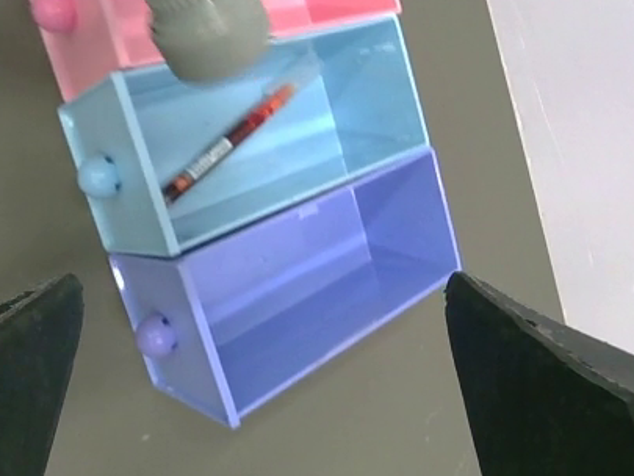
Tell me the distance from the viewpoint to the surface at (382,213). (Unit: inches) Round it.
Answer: 15 inches
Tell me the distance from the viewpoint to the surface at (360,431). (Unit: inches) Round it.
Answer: 16 inches
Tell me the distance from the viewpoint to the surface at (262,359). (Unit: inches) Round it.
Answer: 12 inches
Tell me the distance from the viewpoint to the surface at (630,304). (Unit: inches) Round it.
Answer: 20 inches
